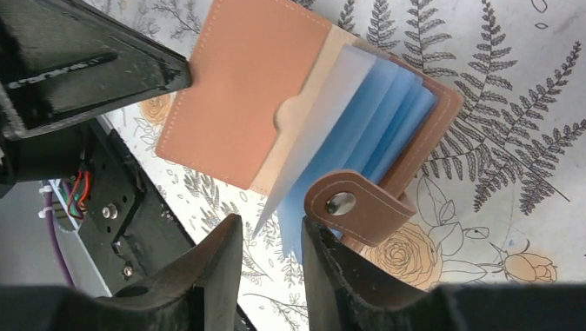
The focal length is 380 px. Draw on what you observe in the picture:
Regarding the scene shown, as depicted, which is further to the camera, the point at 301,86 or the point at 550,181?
the point at 301,86

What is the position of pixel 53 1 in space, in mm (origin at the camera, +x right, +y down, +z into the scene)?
(-104, -71, 158)

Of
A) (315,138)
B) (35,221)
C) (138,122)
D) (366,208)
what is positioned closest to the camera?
(366,208)

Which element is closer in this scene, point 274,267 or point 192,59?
point 192,59

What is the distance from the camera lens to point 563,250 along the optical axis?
0.161 m

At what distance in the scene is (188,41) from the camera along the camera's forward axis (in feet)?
0.887

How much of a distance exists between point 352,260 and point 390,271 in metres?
0.118

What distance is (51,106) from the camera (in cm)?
17.6

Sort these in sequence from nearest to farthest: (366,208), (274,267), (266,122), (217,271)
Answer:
(217,271), (366,208), (266,122), (274,267)

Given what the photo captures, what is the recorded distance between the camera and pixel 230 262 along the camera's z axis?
0.107m

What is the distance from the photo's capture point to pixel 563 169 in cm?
16.0

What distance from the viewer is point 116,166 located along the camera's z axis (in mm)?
314

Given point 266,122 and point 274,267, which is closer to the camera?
point 266,122

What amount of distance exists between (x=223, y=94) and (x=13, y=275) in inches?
18.12

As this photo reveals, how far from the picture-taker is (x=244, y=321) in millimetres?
258

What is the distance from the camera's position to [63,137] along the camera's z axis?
0.313 meters

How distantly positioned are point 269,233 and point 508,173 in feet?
0.450

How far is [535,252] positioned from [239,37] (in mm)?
168

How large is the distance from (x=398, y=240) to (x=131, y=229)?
0.762ft

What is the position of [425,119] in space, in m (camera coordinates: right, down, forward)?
(0.051, -0.018, 0.148)

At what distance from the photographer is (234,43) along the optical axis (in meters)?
0.189

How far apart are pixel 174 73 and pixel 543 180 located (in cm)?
17.5

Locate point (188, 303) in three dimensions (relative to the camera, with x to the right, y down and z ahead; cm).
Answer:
(-1.8, 2.4, 6.3)
